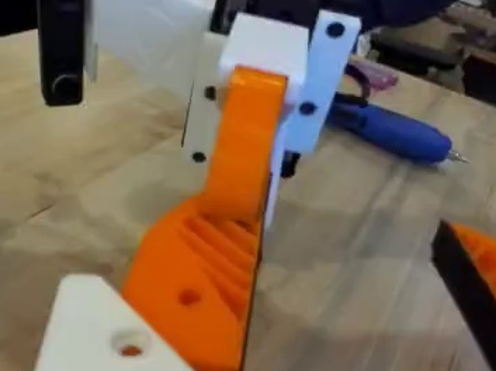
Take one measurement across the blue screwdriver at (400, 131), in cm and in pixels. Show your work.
Real size ≈ 4.5 cm
Opposite edges: (392, 152), (406, 116)
Apparent size = sqrt((406 - 392)^2 + (152 - 116)^2) = 39 px
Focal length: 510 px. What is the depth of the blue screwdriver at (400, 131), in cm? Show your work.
Distance = focal length * real size / apparent size = 510 * 4.5 / 39 = 58.8 cm
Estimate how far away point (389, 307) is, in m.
0.418
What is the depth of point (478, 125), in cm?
78.0
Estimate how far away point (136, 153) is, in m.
0.531
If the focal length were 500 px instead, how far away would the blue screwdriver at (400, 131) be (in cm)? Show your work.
Distance = focal length * real size / apparent size = 500 * 4.5 / 39 = 57.7 cm
